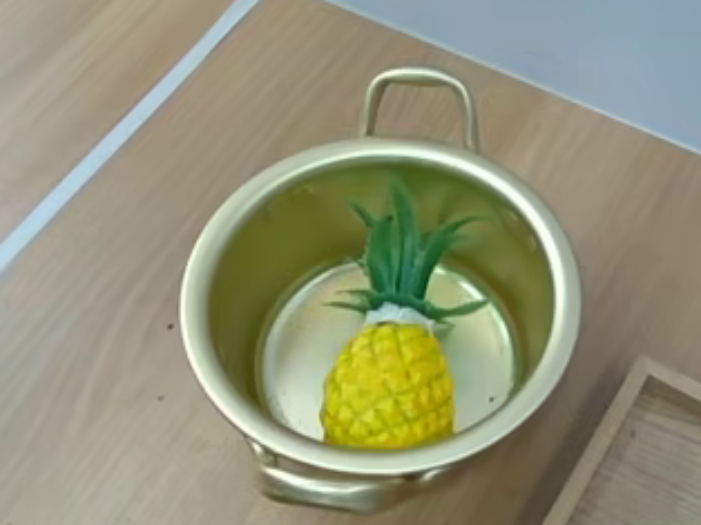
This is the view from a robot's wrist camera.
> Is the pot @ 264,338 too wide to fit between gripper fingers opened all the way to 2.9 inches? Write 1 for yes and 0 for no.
1
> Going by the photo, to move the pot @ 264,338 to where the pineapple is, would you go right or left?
Right
